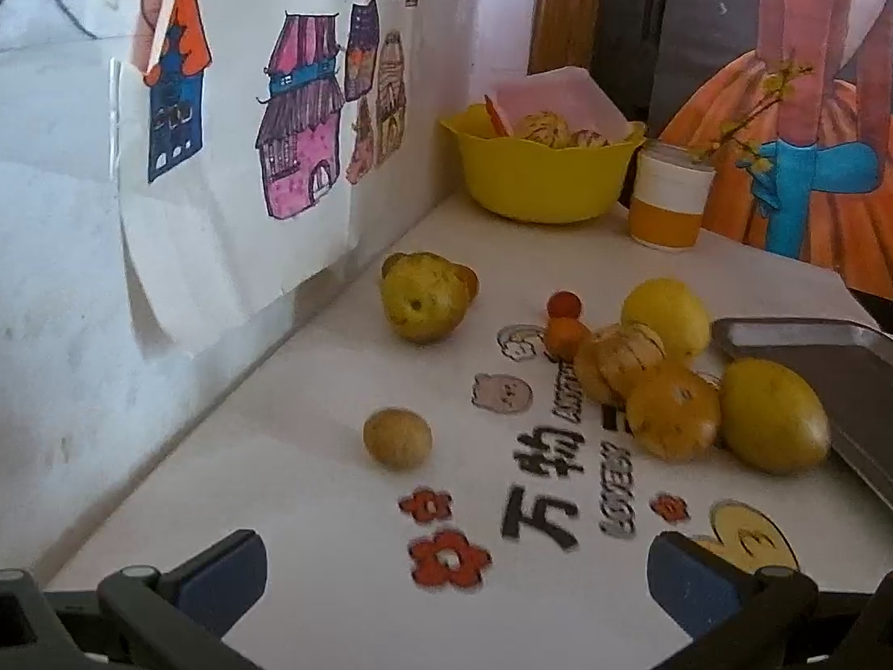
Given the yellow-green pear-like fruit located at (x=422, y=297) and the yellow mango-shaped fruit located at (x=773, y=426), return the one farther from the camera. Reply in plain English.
Looks like the yellow-green pear-like fruit.

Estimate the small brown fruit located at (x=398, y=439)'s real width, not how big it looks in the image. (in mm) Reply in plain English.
Around 30 mm across.

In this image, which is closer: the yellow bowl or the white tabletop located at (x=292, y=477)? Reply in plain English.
The white tabletop is in front.

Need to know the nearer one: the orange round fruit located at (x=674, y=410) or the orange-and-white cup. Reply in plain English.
The orange round fruit sits closer.

